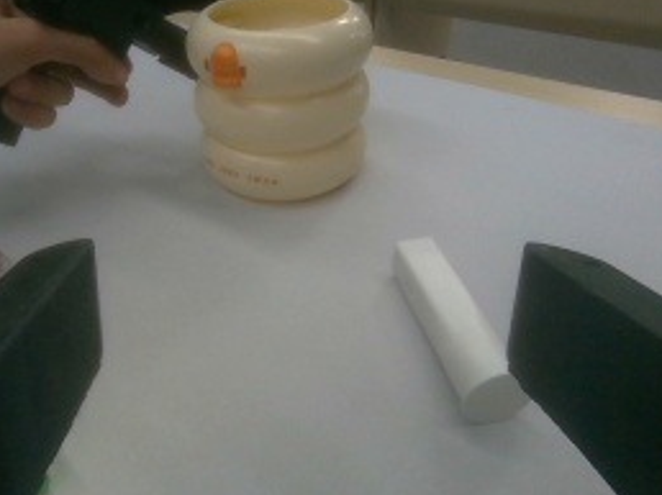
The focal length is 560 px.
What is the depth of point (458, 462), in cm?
19.5
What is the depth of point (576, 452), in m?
0.194
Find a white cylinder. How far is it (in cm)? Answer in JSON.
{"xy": [458, 327], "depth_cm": 21.5}
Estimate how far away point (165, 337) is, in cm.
25.1
